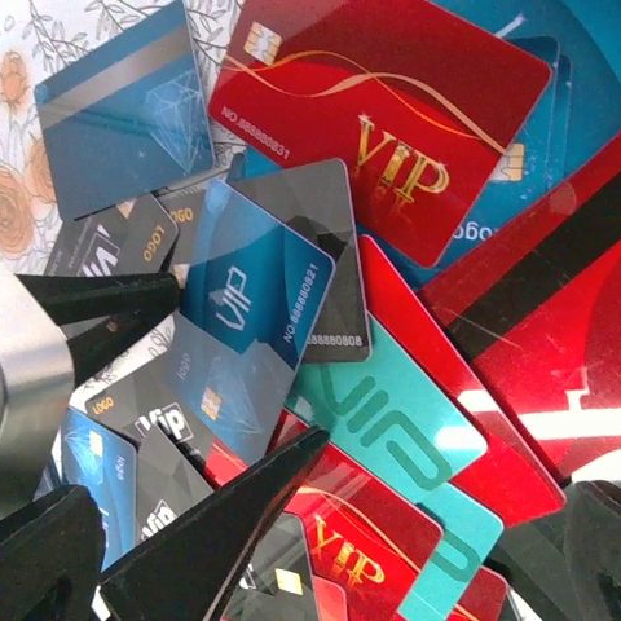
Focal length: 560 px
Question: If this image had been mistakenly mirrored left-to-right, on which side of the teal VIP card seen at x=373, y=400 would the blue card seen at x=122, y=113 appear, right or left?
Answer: right

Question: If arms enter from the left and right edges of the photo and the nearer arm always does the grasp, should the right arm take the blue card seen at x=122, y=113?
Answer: no

